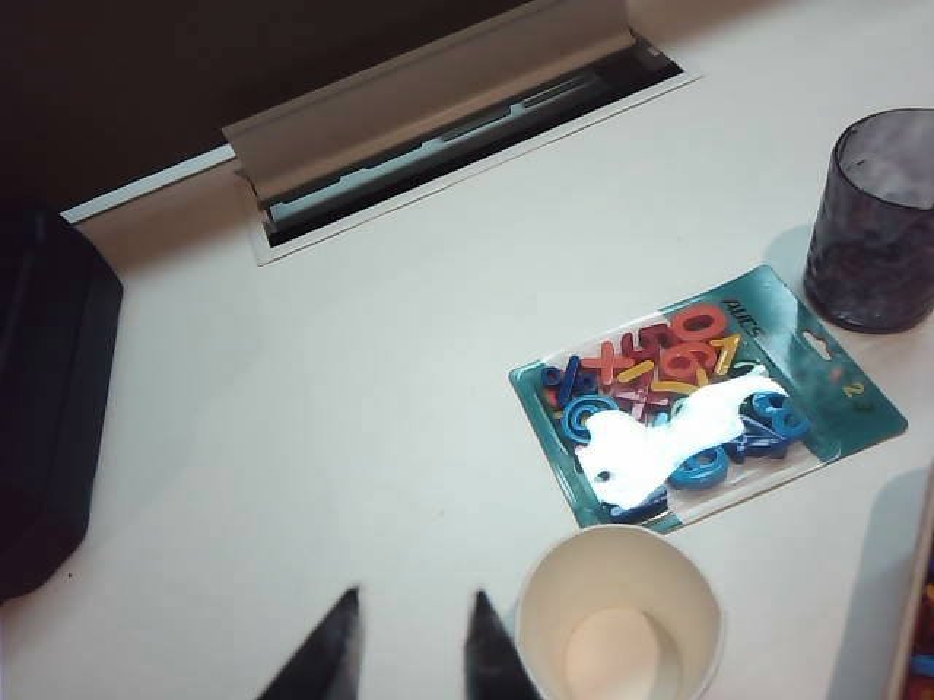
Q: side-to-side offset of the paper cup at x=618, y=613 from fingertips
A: Probably 2.9 inches right.
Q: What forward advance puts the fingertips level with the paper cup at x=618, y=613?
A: I'd say 6.0 inches.
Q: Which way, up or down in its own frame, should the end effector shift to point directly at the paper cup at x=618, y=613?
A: It's down.
